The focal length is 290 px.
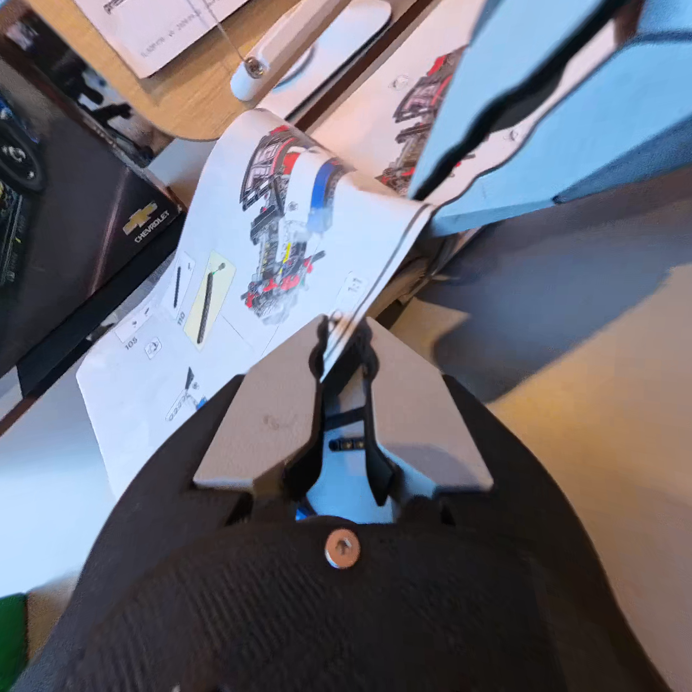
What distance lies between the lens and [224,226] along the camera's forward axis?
0.220m

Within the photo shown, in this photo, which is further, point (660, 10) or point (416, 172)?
point (416, 172)

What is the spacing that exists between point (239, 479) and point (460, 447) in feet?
0.173

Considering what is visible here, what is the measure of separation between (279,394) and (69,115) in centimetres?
29.6

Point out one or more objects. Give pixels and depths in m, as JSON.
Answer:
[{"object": "printed sheet", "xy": [168, 34], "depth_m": 0.190}, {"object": "black set box", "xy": [86, 209], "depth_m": 0.262}, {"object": "screw", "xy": [254, 68], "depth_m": 0.206}]

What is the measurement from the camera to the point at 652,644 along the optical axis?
0.116 meters

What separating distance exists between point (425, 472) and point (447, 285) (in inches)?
5.87

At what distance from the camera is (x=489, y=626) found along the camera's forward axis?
0.137 ft

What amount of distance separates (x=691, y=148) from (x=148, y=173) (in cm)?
39.1

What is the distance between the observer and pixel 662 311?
5.83 inches

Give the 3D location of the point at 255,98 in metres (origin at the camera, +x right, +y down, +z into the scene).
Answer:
(-0.069, -0.190, 0.222)

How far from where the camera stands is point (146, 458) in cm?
21.7

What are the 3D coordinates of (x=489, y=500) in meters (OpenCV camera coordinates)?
(0.030, 0.032, 0.061)

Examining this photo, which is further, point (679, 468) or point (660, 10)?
point (679, 468)

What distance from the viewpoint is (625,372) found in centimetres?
14.6

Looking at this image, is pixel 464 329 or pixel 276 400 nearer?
pixel 276 400

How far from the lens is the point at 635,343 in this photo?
14.7 cm

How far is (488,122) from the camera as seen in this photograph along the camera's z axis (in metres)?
0.116
